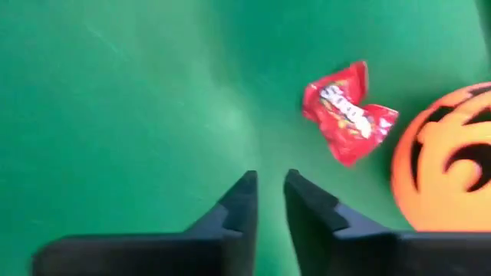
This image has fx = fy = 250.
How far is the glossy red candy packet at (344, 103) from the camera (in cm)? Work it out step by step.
Physical span ≈ 7.5 cm
Edges: (326, 76), (375, 148)
Span in pixels = √((375 - 326)² + (148 - 76)²) = 87 px
Depth = focal length · physical span / span in pixels = 250 · 7.5 / 87 = 21.6 cm
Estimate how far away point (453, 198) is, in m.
0.15
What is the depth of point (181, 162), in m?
0.24
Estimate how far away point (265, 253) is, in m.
0.28
